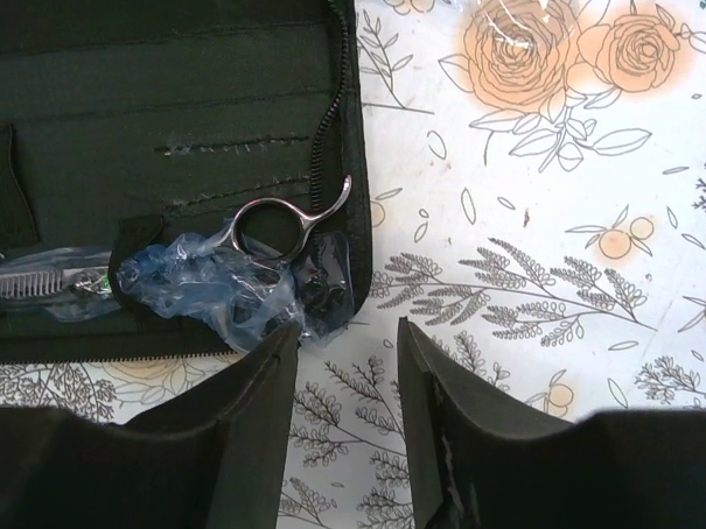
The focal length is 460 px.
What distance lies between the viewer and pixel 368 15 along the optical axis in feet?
0.527

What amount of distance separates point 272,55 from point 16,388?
160 millimetres

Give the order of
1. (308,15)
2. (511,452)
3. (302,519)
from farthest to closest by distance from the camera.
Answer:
(302,519)
(308,15)
(511,452)

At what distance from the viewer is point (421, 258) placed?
0.168 m

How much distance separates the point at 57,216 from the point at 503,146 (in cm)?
16.2

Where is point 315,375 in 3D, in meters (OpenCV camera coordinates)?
(-0.014, 0.042, 0.173)

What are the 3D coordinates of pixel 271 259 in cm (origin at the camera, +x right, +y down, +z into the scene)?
(-2.9, -0.2, 16.1)

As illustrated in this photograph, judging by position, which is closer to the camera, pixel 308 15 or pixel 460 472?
pixel 460 472

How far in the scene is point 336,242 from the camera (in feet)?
0.541

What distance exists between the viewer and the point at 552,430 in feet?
0.217

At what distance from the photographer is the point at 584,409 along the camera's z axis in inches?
6.81

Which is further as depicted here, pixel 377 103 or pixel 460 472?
pixel 377 103

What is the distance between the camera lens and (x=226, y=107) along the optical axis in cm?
16.1

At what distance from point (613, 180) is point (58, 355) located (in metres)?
0.214

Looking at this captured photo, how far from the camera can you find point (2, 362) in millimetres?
173

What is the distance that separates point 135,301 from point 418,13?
14.1cm

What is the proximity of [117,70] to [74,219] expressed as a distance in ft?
0.179

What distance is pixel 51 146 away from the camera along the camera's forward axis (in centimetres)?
16.1

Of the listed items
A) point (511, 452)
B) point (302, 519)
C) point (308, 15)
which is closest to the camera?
point (511, 452)

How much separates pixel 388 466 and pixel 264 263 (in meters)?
0.092

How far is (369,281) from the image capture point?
0.168 meters

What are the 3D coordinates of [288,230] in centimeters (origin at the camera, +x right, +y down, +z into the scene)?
(-2.3, -1.2, 16.5)
